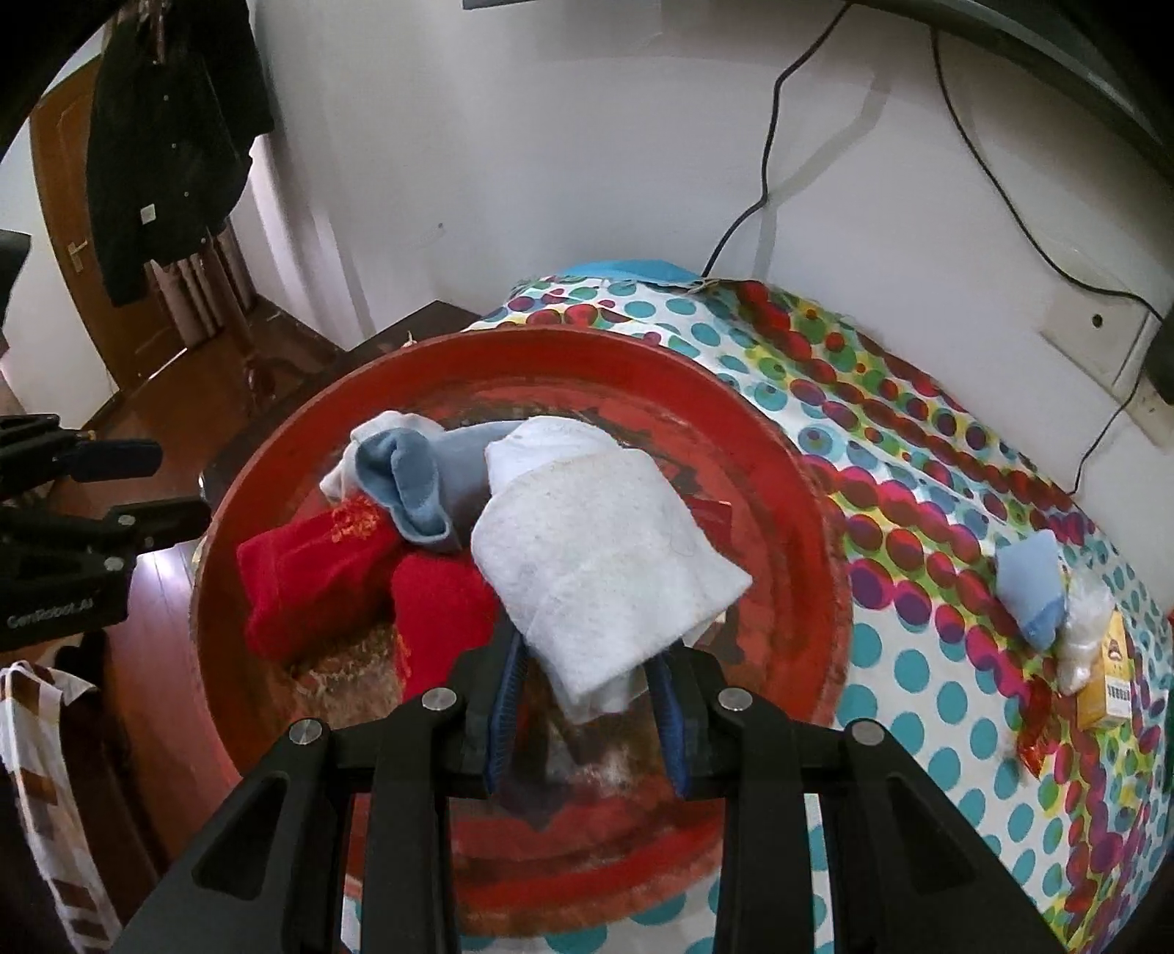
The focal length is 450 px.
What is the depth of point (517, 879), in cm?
12.8
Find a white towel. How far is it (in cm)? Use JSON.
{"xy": [596, 561], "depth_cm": 9.0}
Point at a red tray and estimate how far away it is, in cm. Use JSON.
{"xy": [605, 859], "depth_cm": 13.6}
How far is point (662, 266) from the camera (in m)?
0.355
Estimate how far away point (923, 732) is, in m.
0.155
